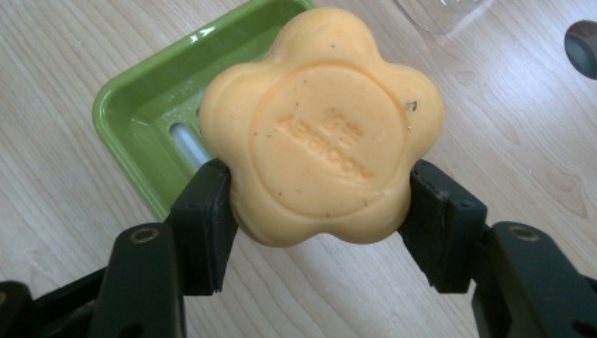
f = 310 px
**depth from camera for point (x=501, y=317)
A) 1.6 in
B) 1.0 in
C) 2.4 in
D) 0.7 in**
C

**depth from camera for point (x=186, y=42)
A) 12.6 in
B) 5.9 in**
B

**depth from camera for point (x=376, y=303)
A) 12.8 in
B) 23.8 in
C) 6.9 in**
C

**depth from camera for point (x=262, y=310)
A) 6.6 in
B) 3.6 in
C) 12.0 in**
A

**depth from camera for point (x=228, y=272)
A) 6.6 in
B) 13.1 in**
A

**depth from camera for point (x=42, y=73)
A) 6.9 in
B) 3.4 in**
A

